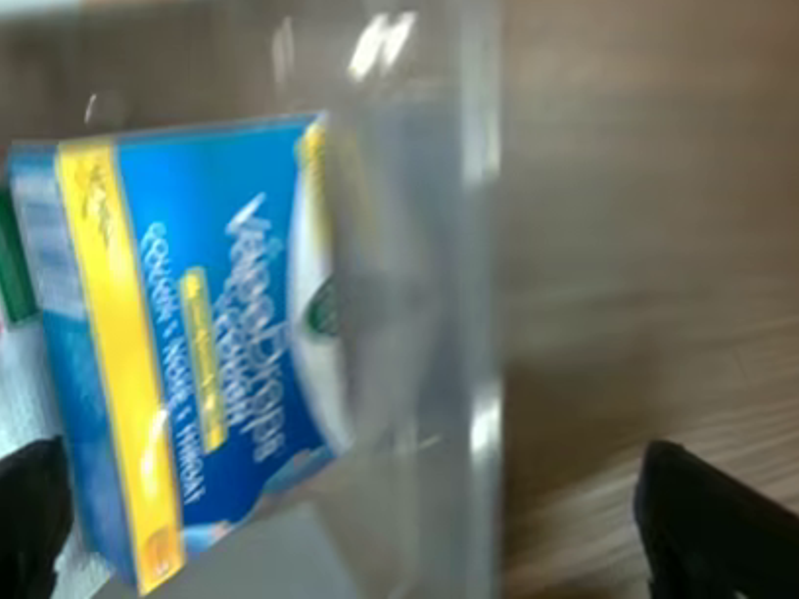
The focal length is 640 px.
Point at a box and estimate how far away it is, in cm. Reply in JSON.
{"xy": [175, 226], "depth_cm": 14.5}
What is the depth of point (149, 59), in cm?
18.8
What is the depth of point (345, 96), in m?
0.215
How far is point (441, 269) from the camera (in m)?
0.246
